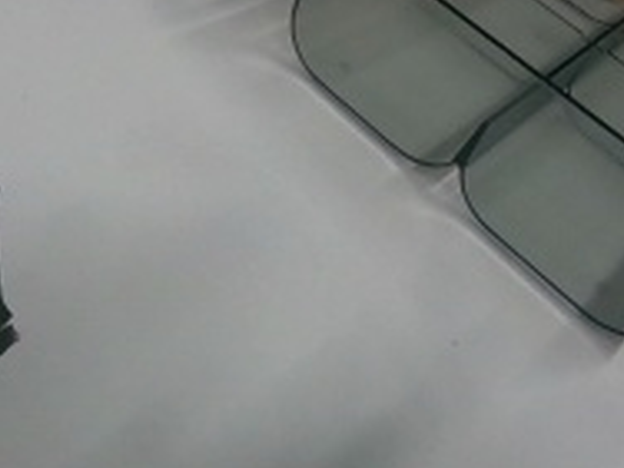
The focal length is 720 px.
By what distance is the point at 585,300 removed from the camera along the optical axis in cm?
17.7

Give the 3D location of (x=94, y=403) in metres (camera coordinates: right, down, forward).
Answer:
(-0.039, 0.030, 0.131)

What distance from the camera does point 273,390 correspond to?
0.14 m

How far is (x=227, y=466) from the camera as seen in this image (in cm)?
13.2

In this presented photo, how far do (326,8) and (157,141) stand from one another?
54 mm

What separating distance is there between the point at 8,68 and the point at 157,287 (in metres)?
0.07

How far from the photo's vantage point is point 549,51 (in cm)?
23.9

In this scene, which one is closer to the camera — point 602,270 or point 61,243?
point 61,243

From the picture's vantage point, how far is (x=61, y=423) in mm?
127

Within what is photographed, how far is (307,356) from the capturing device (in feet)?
0.49

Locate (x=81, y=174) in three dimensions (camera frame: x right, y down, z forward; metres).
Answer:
(-0.052, -0.013, 0.158)

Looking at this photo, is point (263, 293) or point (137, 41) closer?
point (263, 293)

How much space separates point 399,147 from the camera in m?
0.19

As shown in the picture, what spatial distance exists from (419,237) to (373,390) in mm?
43

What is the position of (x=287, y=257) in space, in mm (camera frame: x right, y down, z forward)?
(-6, 5, 162)

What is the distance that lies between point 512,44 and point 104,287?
158mm

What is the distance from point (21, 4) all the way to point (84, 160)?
0.06 metres

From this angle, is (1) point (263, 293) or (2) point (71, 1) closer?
(1) point (263, 293)

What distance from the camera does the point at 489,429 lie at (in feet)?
0.50

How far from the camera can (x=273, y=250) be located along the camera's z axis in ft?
0.53

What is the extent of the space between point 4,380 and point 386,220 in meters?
0.09
